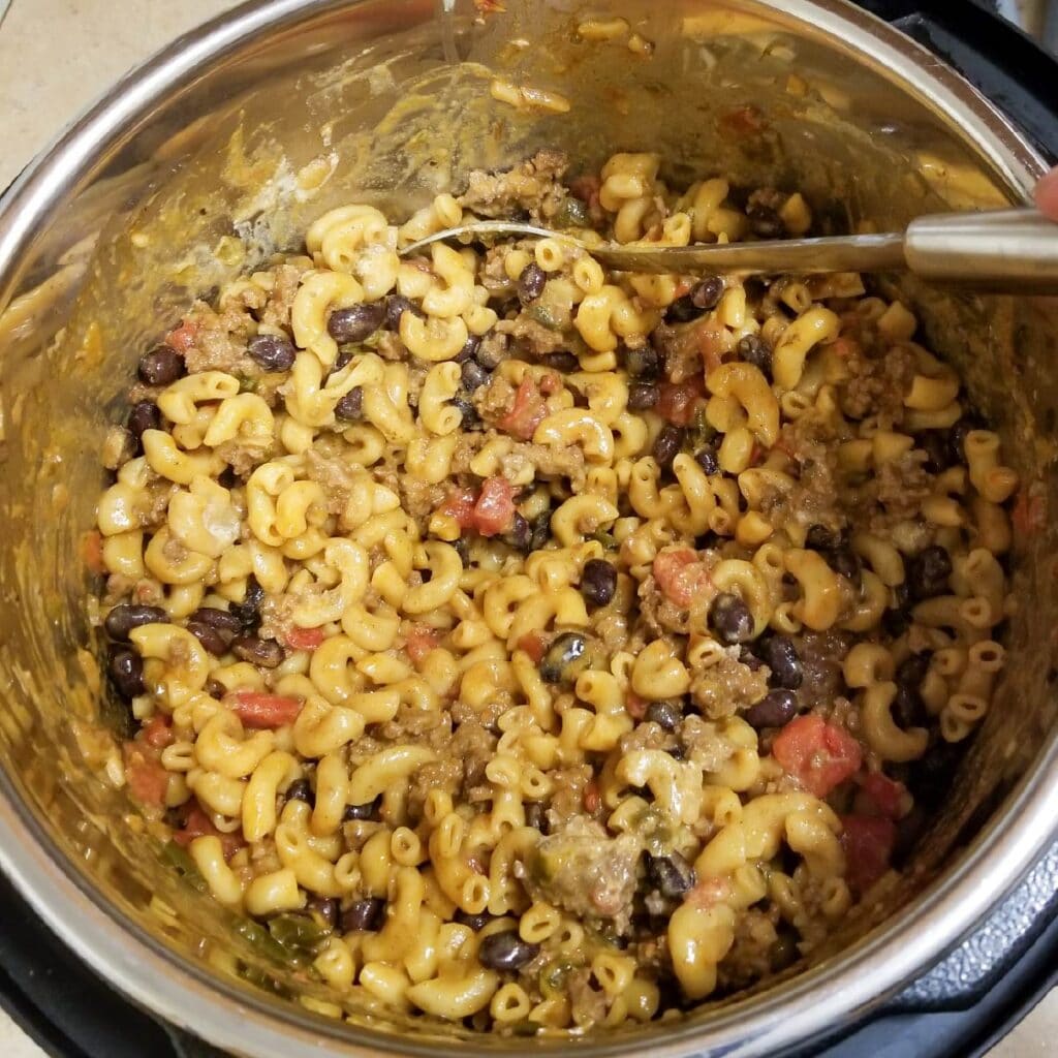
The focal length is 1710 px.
As the crow flies, the ground meat chunk near 585,872 to the diced tomato near 817,753 is 2.5 inches.
The depth of the diced tomato near 817,753 is 15.0 inches.
The segment joining the point at 180,344 and the point at 870,450 has a length of 6.5 inches.
The z-distance from the camera to the ground meat chunk near 585,872 is 13.9 inches.
The point at 425,771 has a depth from the camera of 15.2 inches.
